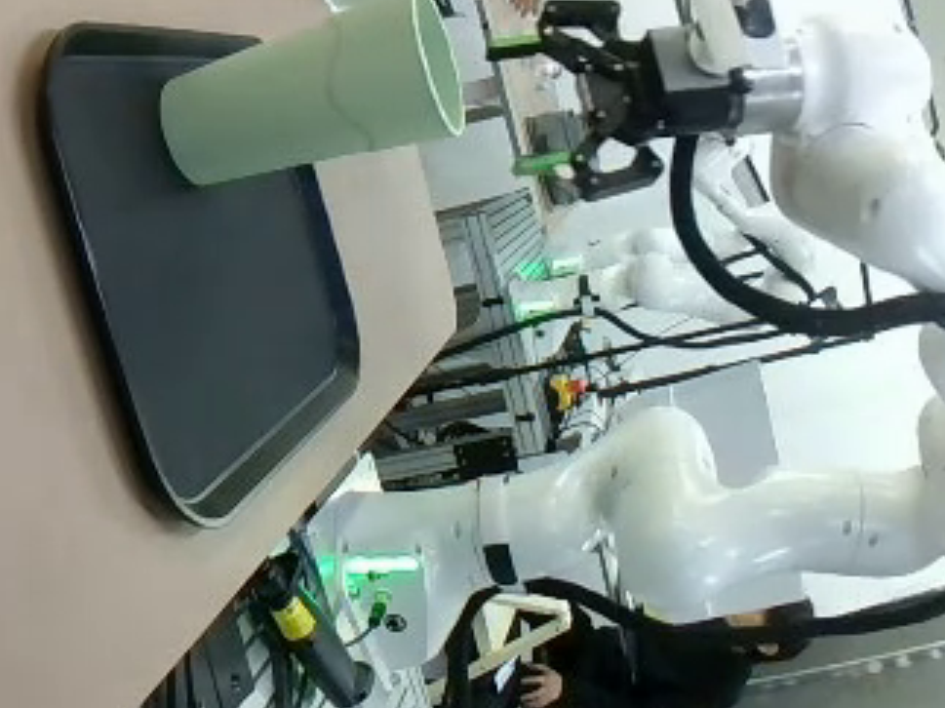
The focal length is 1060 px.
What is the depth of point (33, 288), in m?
0.44
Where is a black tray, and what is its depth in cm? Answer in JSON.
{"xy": [220, 299], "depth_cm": 61.8}
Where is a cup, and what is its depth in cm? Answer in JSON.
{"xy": [370, 80], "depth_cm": 51.8}
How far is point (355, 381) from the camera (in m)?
0.79
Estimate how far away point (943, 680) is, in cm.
371.6
